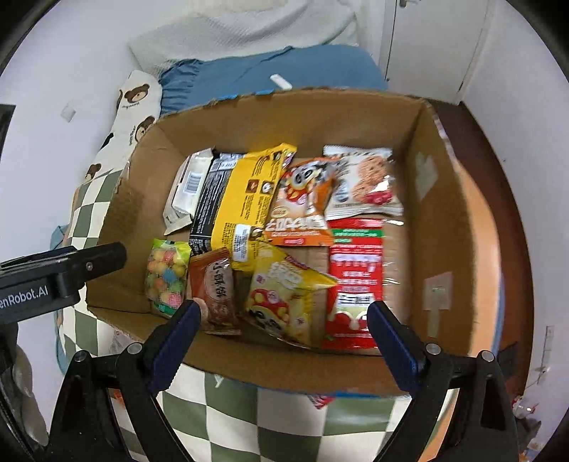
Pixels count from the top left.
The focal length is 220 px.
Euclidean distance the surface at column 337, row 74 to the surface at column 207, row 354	44.2 inches
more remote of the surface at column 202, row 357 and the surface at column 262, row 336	the surface at column 262, row 336
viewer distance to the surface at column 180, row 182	9.5 inches
